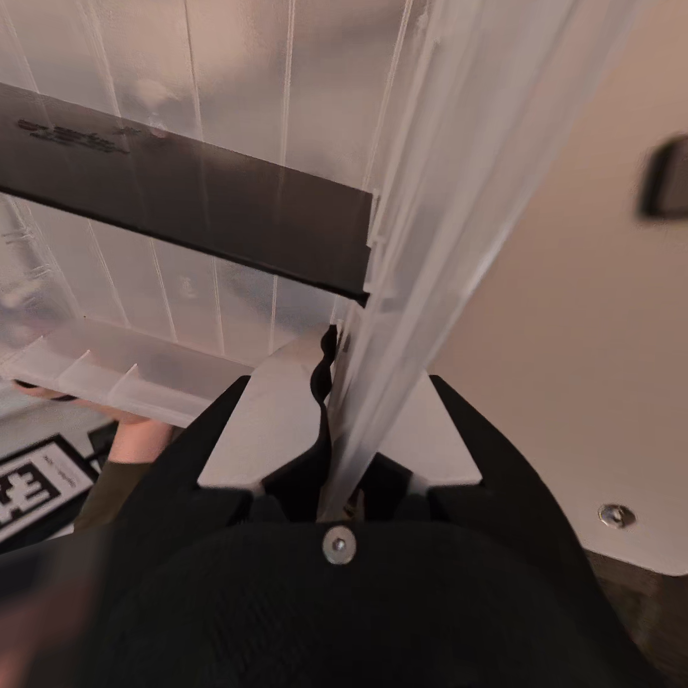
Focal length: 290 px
* **measured depth of the spot at 79,326:** 199 mm
* **measured depth of the black strip at 223,216:** 95 mm
* **measured depth of the spot at 660,182:** 242 mm
* **measured depth of the spot at 629,576:** 1095 mm
* **measured depth of the spot at 558,292:** 303 mm
* **measured depth of the spot at 364,443:** 71 mm
* **the spot at 350,279 depth (from camera):** 84 mm
* **distance from camera to the spot at 347,37:** 99 mm
